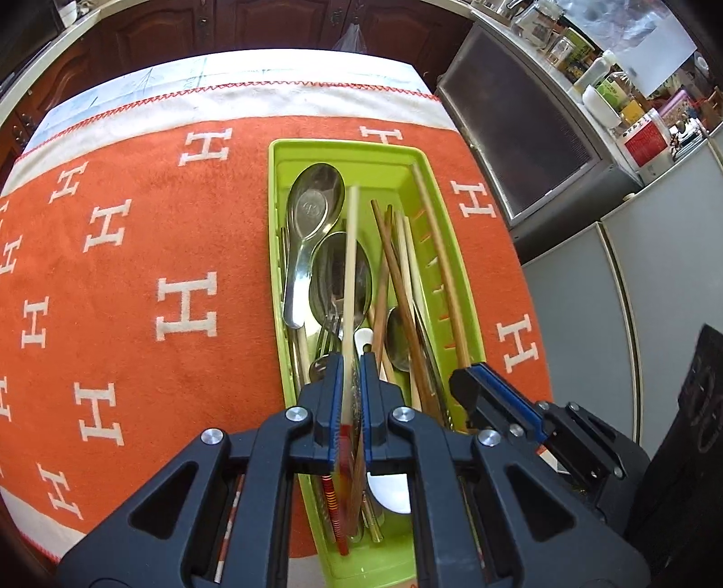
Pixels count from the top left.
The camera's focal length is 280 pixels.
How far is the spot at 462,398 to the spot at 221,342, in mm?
148 mm.

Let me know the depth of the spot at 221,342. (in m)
0.162 m.

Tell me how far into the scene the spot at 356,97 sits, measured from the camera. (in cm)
27.4 cm.

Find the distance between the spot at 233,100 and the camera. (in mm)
231 mm.

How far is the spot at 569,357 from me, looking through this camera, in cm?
45.4 cm.

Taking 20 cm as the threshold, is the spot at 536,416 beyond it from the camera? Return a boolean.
False

